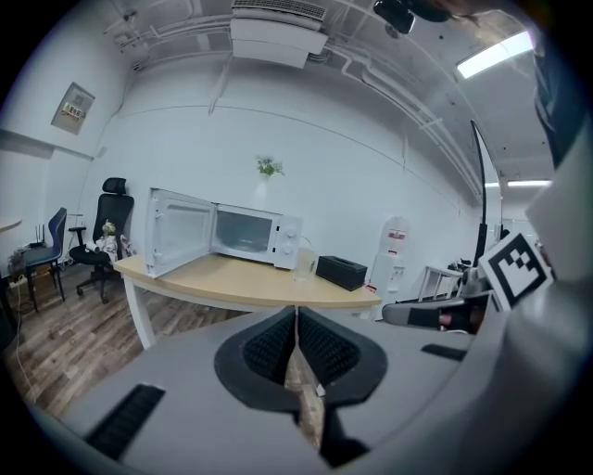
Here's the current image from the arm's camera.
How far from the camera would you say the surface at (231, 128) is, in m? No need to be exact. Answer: 1.19
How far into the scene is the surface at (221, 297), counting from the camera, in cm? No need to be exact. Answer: 36
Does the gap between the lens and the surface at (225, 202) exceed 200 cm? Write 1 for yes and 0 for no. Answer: 0
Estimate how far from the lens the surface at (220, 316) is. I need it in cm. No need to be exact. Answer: 117
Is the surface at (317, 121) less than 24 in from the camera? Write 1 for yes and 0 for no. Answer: 0
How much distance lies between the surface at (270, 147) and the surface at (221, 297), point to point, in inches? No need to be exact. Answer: 58
